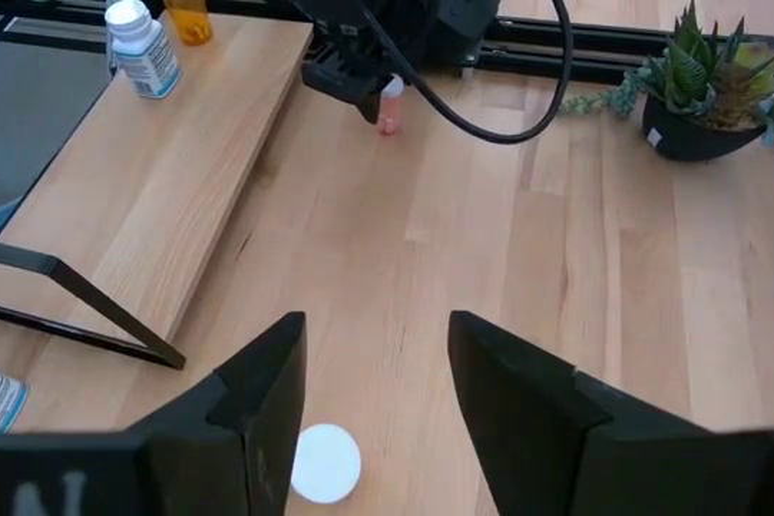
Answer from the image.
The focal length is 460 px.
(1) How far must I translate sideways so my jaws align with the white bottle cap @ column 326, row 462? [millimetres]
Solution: 16 to the left
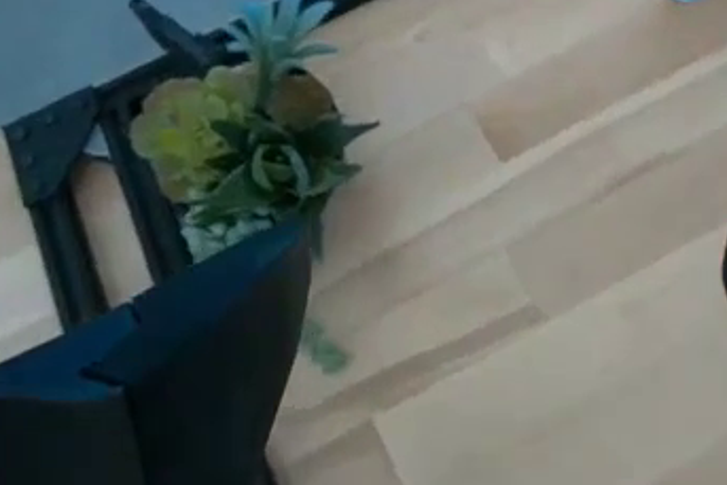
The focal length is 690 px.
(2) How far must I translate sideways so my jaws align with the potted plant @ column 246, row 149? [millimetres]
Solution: 111 to the left
